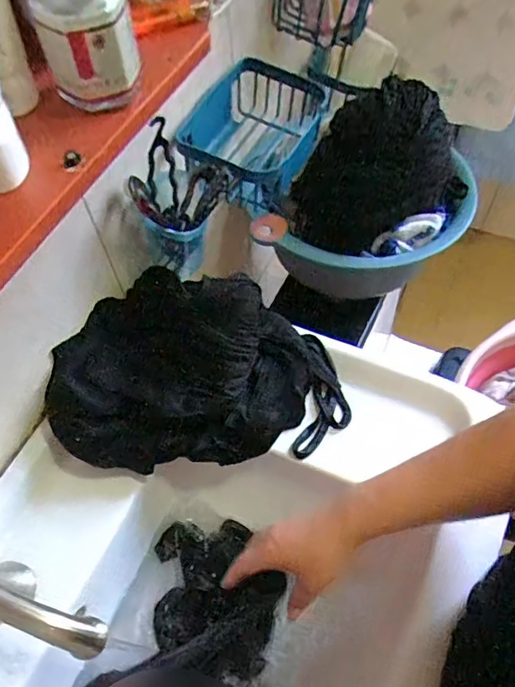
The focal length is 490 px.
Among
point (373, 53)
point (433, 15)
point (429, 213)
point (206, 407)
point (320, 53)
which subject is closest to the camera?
point (206, 407)

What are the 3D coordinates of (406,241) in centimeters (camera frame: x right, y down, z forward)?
(19.1, -11.7, 67.3)

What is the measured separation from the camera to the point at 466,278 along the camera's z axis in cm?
182.6

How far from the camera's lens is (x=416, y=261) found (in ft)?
2.15

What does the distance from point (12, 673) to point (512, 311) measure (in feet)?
6.62

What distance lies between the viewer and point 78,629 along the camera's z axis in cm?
31.8

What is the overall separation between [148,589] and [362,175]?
2.029 feet

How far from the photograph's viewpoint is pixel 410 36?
1148 millimetres

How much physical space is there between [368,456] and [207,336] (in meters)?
0.22

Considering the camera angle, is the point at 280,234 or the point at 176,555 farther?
the point at 280,234

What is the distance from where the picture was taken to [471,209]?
0.70m

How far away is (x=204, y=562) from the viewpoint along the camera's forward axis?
51.3 cm

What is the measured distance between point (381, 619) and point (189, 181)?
0.51m

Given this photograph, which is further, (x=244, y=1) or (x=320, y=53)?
(x=320, y=53)

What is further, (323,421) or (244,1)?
(244,1)

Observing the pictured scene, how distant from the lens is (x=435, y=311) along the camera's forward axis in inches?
76.57

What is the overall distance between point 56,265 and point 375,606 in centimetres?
45.9

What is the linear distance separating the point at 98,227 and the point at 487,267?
158.1 centimetres

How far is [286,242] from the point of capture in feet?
2.20

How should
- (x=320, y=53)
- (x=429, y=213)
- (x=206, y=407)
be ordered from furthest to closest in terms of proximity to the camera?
(x=320, y=53) → (x=429, y=213) → (x=206, y=407)

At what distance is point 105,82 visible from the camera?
1.094 ft

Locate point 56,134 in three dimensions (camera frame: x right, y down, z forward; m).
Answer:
(-0.123, -0.120, 0.341)

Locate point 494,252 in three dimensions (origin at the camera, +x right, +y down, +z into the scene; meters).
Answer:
(0.791, -0.271, 1.741)
